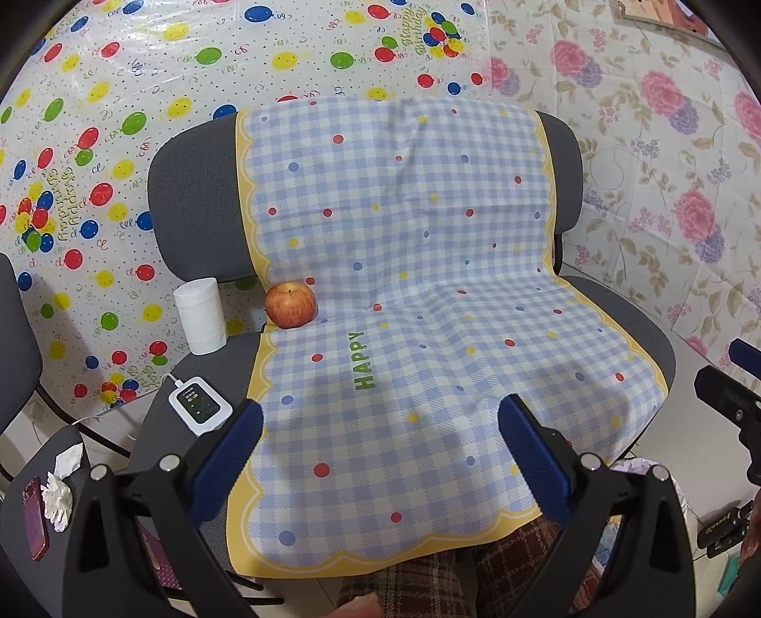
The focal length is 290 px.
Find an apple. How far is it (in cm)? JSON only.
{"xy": [289, 303], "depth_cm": 42.6}
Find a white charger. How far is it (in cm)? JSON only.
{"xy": [194, 400], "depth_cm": 30.4}
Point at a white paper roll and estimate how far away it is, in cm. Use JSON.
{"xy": [199, 305], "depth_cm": 37.3}
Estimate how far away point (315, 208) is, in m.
0.40
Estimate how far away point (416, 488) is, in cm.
22.9
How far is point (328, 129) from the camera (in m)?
0.37
